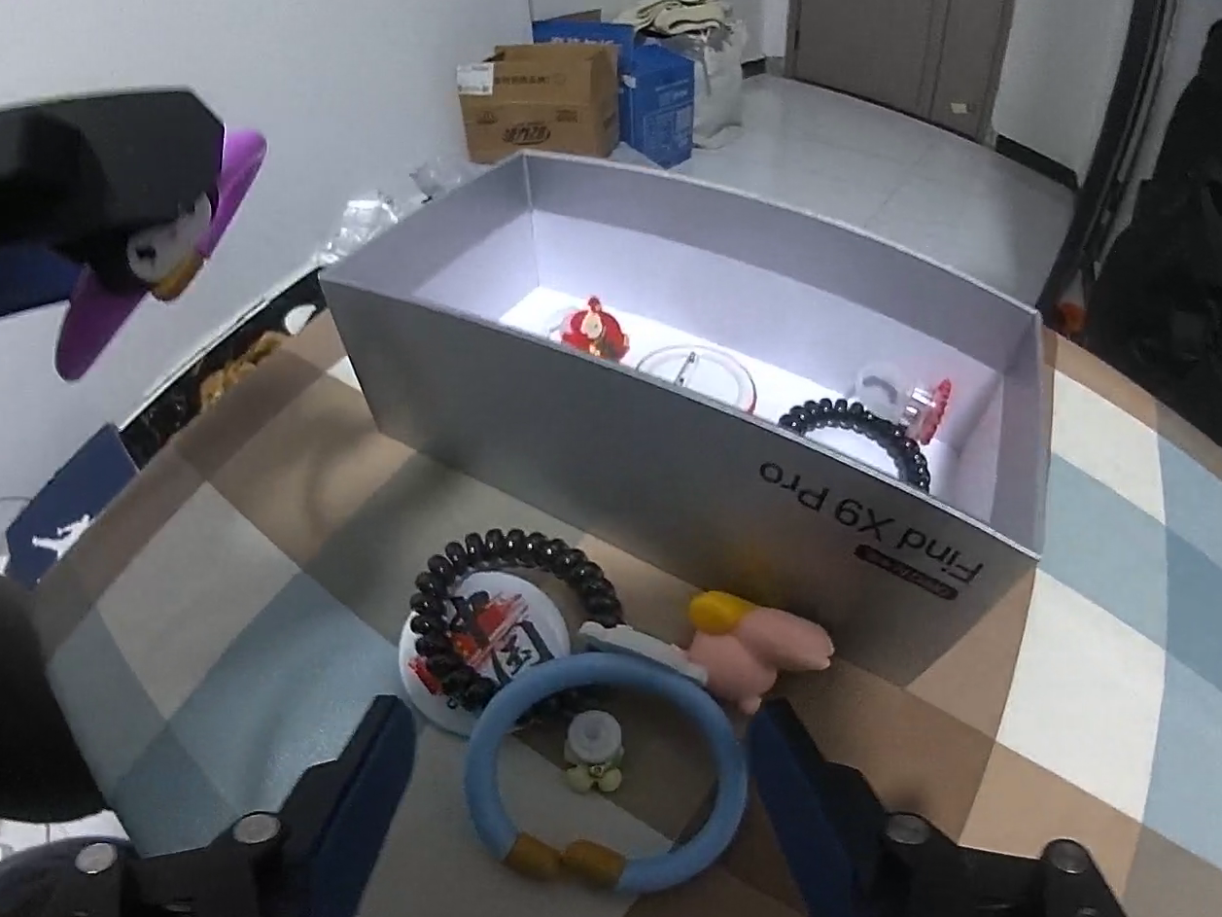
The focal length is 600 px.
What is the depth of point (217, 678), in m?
0.144
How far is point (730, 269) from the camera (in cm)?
18.0
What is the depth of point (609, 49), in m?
0.820
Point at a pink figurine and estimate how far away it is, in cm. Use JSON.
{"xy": [744, 644], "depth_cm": 12.5}
